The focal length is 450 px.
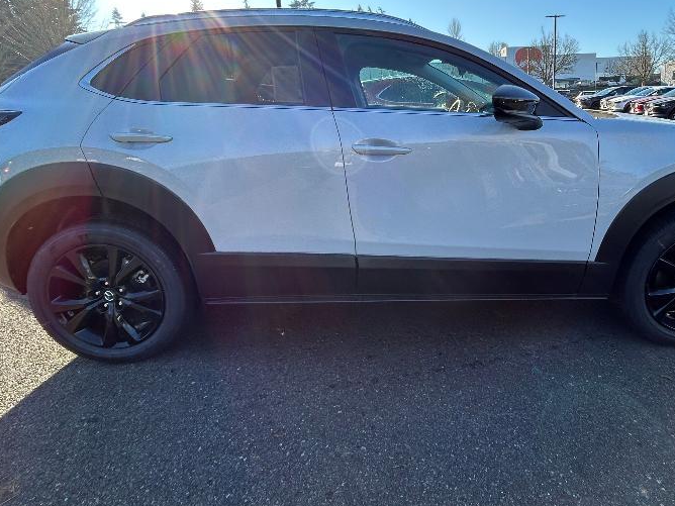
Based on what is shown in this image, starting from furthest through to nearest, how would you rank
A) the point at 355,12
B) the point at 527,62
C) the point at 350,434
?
the point at 527,62, the point at 355,12, the point at 350,434

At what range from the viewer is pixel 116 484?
78.3 inches

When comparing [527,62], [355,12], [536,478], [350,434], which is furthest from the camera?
[527,62]

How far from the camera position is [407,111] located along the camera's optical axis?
2246 mm

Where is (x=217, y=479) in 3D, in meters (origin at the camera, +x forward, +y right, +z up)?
(1.96, -0.45, -0.88)

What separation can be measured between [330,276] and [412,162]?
0.76 m

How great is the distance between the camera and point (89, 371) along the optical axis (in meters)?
2.77

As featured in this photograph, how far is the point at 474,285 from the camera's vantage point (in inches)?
95.9

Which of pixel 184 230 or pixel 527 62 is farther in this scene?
pixel 527 62

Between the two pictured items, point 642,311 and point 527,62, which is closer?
point 642,311

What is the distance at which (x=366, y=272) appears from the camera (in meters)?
2.46

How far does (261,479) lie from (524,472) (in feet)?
3.44

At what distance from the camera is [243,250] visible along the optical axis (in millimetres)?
2475

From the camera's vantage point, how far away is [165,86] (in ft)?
7.87

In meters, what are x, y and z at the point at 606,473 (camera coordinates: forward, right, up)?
(1.76, 1.08, -0.87)

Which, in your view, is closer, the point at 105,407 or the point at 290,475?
the point at 290,475

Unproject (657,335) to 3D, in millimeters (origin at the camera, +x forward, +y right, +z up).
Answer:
(2445, 1859, -480)

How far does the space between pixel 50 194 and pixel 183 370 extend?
45.0 inches

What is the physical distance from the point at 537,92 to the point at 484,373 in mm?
1533

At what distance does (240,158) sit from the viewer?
7.50 feet

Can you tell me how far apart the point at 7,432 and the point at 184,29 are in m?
2.09

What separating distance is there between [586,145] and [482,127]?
560 millimetres

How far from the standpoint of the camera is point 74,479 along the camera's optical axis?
6.69ft
